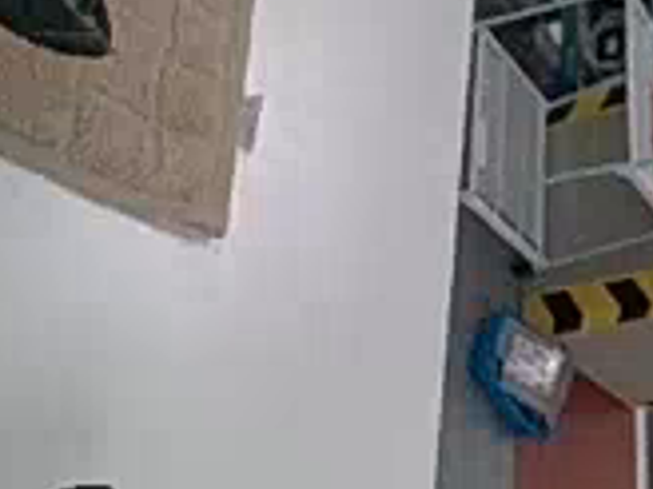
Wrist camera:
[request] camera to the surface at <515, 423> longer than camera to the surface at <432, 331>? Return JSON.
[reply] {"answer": true}
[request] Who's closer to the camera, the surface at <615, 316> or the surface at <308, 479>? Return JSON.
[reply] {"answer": "surface at <308, 479>"}
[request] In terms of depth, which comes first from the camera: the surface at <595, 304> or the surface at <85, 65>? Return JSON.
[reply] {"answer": "surface at <85, 65>"}
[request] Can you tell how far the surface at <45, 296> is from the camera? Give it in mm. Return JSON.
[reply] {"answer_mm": 278}
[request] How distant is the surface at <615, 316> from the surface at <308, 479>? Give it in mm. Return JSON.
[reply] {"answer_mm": 2002}
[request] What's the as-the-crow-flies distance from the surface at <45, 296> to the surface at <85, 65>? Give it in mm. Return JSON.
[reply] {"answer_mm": 81}
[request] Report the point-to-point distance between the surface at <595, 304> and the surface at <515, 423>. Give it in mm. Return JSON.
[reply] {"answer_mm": 392}
